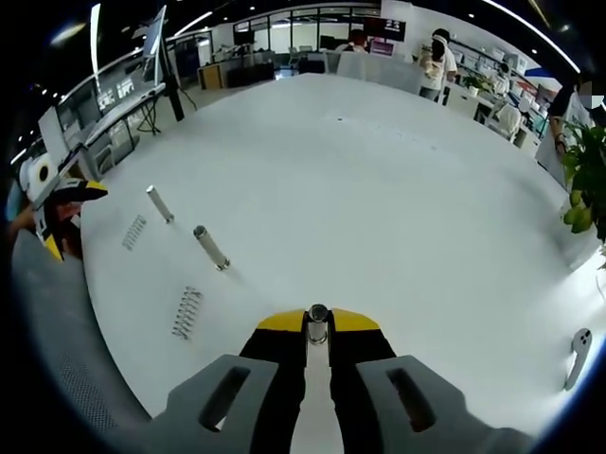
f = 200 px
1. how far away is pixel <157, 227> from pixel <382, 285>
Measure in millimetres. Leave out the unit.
289
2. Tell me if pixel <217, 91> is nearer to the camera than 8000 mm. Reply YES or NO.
YES
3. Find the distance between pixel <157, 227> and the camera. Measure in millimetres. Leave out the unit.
220
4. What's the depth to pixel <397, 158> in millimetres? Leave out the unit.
316
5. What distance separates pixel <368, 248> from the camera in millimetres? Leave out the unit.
203
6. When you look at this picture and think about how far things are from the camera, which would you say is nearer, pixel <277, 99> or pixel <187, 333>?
pixel <187, 333>
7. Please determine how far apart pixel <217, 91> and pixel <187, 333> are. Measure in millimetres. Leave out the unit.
5319
